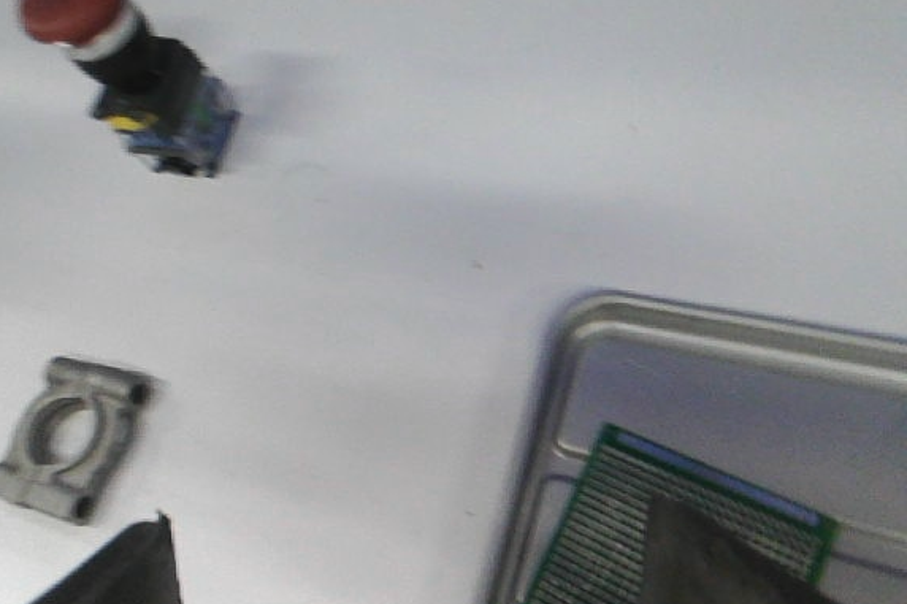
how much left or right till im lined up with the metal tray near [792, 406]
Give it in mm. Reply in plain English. It's 102 mm right.
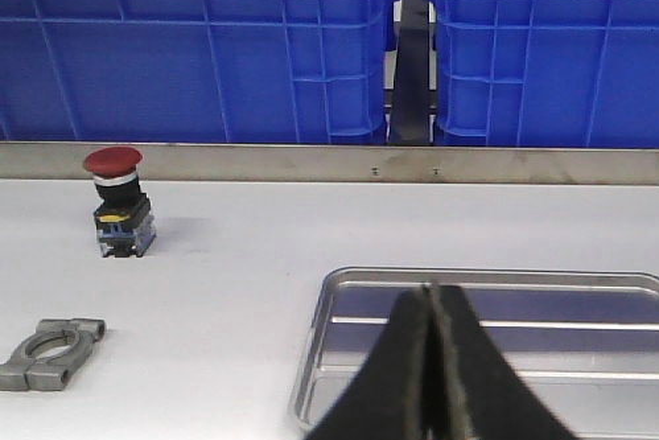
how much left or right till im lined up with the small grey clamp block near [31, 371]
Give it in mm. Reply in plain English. It's 219 mm left.
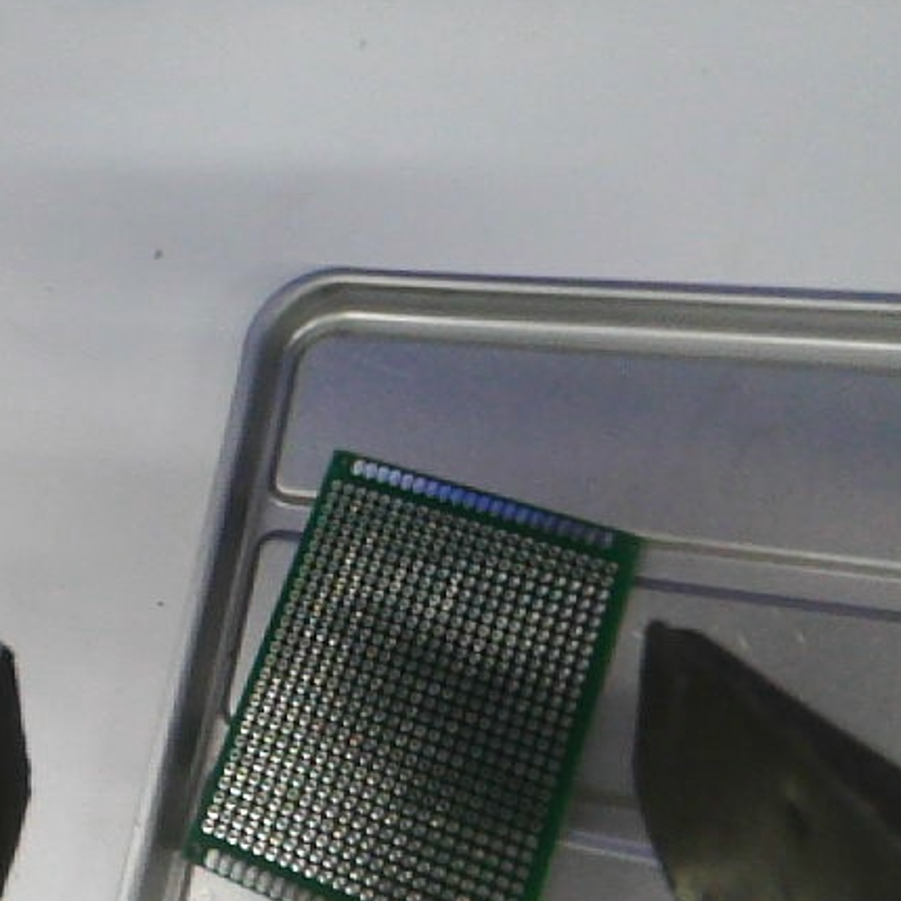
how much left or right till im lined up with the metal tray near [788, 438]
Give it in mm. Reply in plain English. It's 84 mm right.
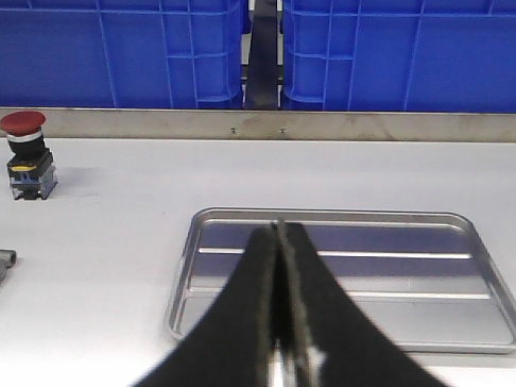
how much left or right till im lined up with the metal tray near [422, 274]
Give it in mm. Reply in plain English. It's 111 mm right.
